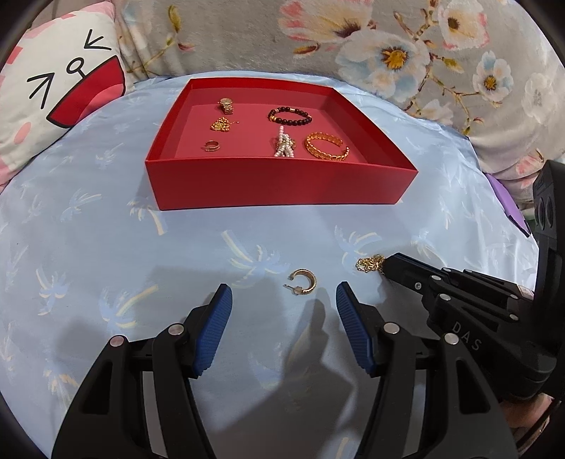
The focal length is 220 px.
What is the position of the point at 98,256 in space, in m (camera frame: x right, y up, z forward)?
(-0.137, -0.020, 0.118)

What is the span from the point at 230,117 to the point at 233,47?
0.226 meters

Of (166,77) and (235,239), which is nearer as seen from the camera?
(235,239)

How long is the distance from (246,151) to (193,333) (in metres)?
0.199

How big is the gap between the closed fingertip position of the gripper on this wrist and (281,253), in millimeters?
30

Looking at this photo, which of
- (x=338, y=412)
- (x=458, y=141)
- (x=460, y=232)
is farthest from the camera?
(x=458, y=141)

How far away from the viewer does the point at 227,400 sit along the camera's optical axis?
86mm

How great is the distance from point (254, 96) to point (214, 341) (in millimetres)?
347

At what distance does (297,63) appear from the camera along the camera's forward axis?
0.368 meters

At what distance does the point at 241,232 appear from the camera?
0.522ft

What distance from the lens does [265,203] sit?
0.177m

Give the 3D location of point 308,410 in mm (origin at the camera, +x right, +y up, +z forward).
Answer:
(14, -100, 88)

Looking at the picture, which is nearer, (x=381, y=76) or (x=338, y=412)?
(x=338, y=412)

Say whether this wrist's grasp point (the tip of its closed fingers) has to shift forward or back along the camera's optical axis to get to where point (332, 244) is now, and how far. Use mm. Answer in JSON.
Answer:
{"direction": "forward", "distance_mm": 37}

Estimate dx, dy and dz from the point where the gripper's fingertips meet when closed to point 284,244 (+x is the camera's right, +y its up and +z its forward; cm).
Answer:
(0.2, 2.4, 2.9)

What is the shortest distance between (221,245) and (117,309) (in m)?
0.087

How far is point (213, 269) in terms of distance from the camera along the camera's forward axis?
13.6 cm

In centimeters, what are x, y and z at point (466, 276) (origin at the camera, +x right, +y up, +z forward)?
(13.7, -3.5, 11.7)

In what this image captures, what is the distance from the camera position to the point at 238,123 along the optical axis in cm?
26.7

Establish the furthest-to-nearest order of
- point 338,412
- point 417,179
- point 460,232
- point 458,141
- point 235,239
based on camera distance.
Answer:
1. point 458,141
2. point 417,179
3. point 460,232
4. point 235,239
5. point 338,412

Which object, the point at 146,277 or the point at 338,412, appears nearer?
the point at 338,412

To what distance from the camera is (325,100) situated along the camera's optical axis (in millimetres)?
332

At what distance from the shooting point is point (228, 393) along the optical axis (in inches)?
3.49

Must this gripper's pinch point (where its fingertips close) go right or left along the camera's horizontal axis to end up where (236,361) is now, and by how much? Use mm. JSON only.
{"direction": "left", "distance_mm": 25}

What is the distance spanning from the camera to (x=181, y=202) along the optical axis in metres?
0.155

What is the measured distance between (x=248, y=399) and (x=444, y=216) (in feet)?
0.955
